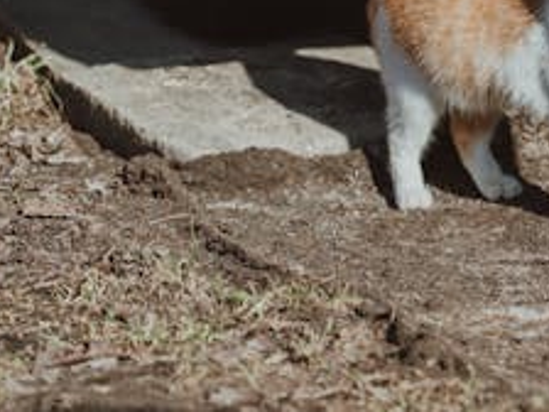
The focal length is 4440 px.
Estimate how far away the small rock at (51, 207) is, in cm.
858.0
